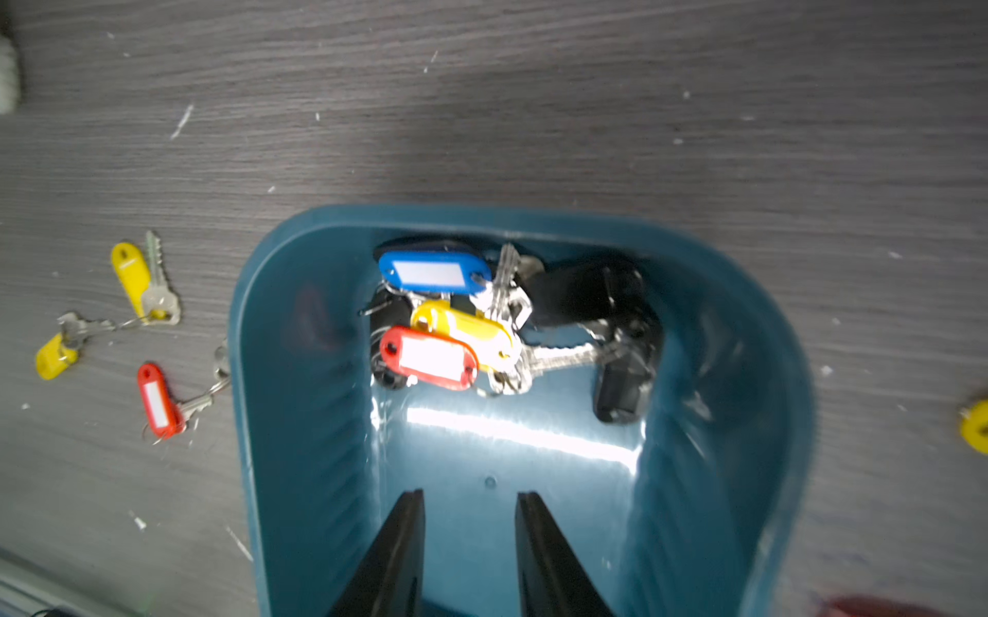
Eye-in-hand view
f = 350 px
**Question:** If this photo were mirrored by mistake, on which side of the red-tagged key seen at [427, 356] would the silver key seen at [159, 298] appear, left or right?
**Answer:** right

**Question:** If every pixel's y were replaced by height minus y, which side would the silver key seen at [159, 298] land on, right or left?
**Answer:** left

